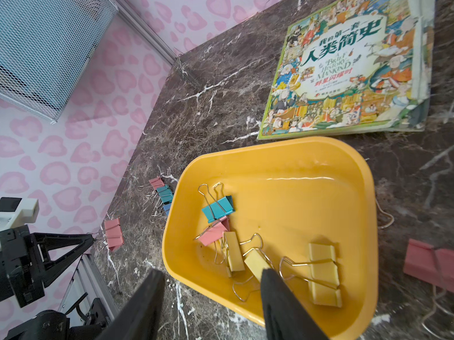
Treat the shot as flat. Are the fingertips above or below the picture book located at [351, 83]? below
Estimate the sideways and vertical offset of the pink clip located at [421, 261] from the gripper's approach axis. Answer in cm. right 16.3 cm, then down 3.6 cm
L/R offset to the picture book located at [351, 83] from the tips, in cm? right 17.8 cm
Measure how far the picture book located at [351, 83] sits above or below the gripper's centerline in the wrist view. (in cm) up 7.3 cm
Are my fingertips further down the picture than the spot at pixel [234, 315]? no
